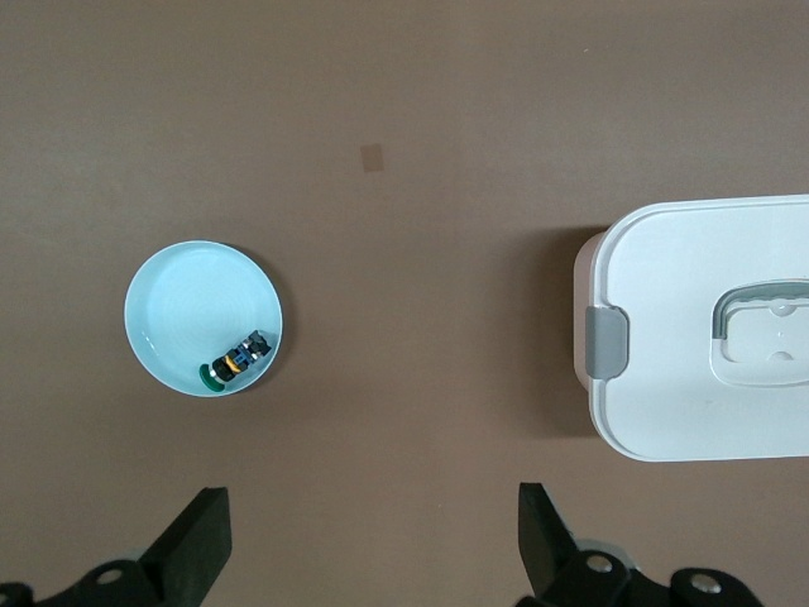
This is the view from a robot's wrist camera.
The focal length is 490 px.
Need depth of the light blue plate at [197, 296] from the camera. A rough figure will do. 58 centimeters
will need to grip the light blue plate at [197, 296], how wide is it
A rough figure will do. 18 centimeters
